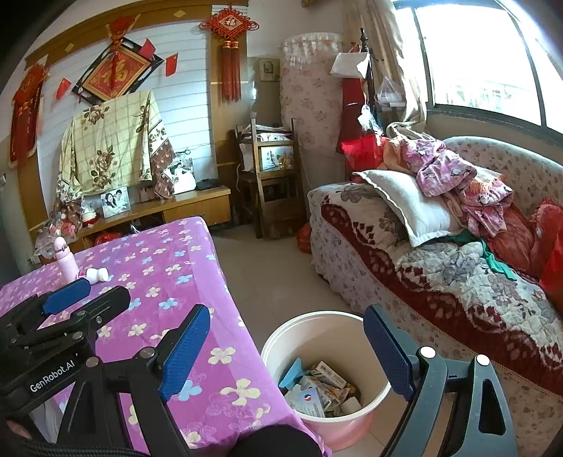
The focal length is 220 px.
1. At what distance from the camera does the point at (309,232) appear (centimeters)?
I'd say 144.8 centimeters.
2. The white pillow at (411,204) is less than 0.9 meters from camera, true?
Yes.
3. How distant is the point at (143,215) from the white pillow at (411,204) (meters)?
roughly 1.622 meters
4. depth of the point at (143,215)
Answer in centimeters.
About 133.8 centimeters.
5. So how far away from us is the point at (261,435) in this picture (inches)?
The depth is 7.4 inches.
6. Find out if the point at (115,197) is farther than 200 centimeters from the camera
No.
